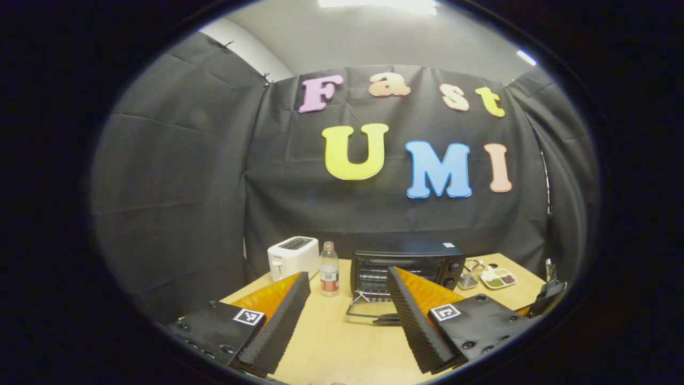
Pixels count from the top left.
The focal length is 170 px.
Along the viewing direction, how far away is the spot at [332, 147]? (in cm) The spot at [332, 147] lies at roughly 86.1 cm from the camera.
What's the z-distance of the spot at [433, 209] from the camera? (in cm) Seen from the camera, the spot at [433, 209] lies at a depth of 74.6 cm.
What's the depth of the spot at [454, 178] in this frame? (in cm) The distance between the lens and the spot at [454, 178] is 72.4 cm.
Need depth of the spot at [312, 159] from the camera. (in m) The z-distance from the camera to the spot at [312, 159] is 0.883 m.
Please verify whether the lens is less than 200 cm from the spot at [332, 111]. Yes
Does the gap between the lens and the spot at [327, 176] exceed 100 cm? No
